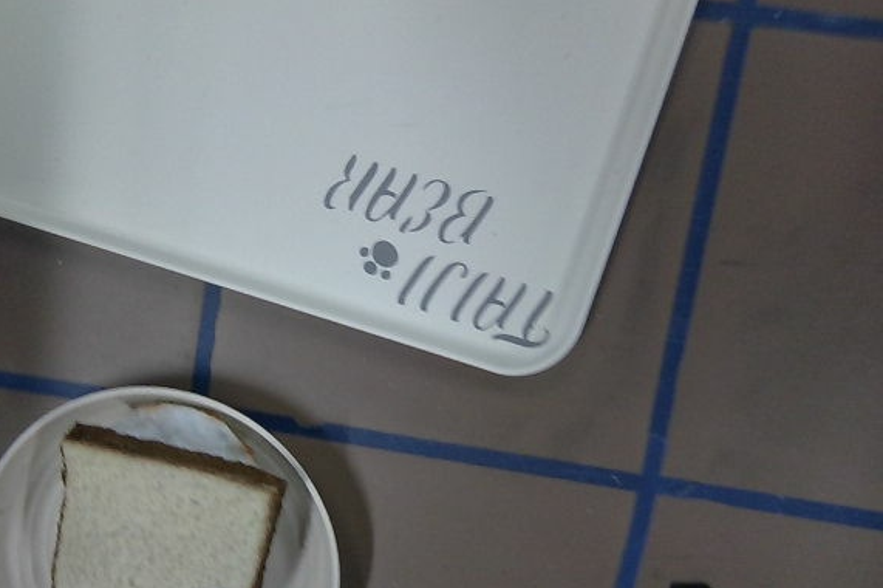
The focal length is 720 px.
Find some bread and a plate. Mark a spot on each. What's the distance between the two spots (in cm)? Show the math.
Bread: pixel (163, 523), depth ≈ 36.0 cm
Plate: pixel (399, 158), depth ≈ 37.1 cm
Difference in the image plane ≈ 22.0 cm
Depth difference = 37.1 − 36.0 = 1.1 cm
Straight-line distance = √(difference in the image plane² + depth difference²) = √(22.0² + 1.1²) = 22.0 cm
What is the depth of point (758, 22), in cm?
35.1
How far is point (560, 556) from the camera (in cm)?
38.5
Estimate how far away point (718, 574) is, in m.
0.379
